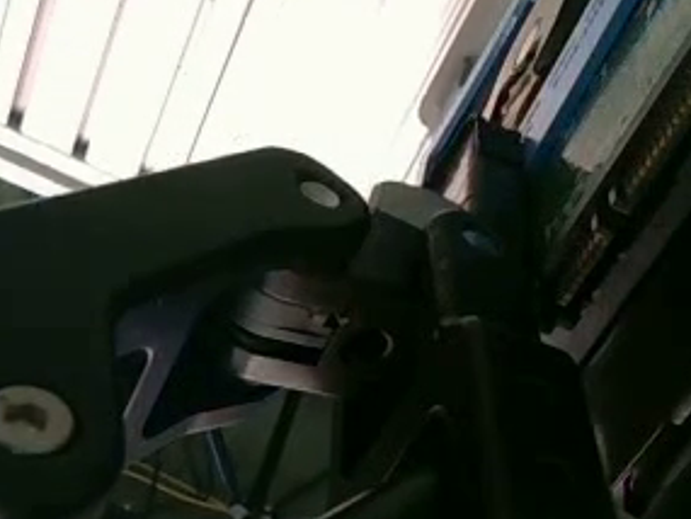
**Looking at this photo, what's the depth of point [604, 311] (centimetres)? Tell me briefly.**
I'd estimate 12.1 cm.

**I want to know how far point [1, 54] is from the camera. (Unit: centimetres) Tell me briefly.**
59.2 cm from the camera.

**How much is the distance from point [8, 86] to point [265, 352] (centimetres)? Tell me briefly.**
Looks like 53.7 cm.

